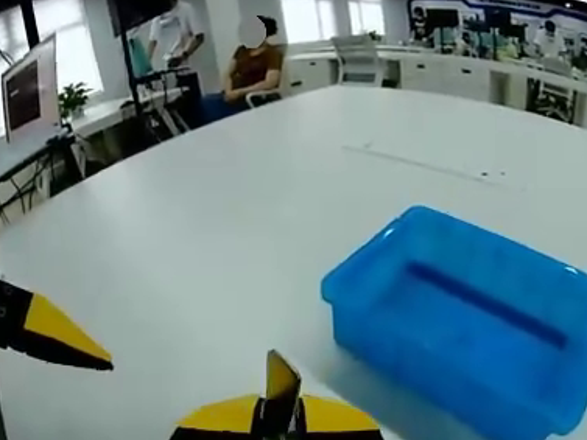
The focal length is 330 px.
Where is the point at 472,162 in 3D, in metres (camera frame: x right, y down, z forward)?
(0.270, -0.088, 0.438)

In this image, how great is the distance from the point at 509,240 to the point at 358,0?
20.457 feet

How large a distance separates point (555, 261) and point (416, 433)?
144 millimetres

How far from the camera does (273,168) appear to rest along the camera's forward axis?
19.16 inches

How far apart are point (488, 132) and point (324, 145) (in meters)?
0.336

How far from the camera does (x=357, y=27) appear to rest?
5.094 meters

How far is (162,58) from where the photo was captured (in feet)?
7.322

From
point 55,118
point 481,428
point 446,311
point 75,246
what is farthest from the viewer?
point 55,118

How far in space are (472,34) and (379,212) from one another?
16.764 ft

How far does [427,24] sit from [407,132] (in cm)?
464.2

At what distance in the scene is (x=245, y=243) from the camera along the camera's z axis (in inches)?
12.91

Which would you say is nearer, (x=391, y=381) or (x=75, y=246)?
(x=391, y=381)

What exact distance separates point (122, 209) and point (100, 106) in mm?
2752

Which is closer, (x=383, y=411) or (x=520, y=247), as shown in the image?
(x=383, y=411)

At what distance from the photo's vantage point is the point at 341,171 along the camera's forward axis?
44.7 cm

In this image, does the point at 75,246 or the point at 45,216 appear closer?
the point at 75,246

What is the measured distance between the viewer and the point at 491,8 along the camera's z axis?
3.255 meters

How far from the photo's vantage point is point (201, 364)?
20.7cm

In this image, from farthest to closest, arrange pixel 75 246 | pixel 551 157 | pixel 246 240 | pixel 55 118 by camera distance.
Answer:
pixel 55 118 → pixel 551 157 → pixel 75 246 → pixel 246 240

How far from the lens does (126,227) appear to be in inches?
15.39

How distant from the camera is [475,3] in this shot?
4.026 metres

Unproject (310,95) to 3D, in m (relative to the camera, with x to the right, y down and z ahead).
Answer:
(0.056, -0.389, 0.974)

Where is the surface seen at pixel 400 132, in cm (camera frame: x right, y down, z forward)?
(20.1, -16.3, 57.7)
